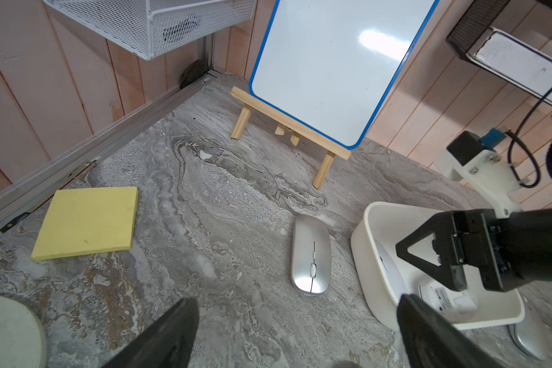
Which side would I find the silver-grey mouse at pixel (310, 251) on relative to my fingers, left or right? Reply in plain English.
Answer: I'd say right.
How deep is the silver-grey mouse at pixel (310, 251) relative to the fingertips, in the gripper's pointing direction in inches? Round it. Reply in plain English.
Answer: 6 inches or so.
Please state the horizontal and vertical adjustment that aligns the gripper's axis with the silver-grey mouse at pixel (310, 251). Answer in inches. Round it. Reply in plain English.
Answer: You'd move 1 inch right and 5 inches down.
